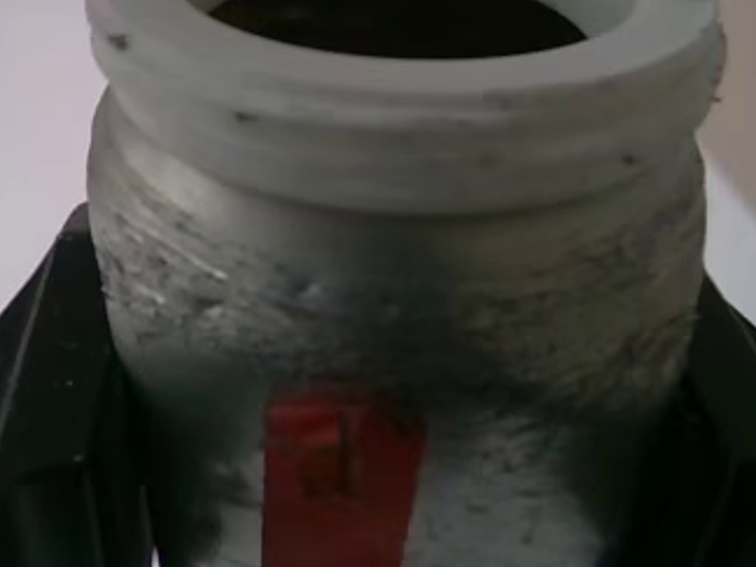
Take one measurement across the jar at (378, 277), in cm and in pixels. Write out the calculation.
Actual span ≈ 4.3 cm
Edges: (101, 277), (703, 277)
Span in pixels = 703 - 101 = 602 px
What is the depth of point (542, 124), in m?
0.053
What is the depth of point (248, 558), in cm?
6.9
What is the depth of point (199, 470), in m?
0.066
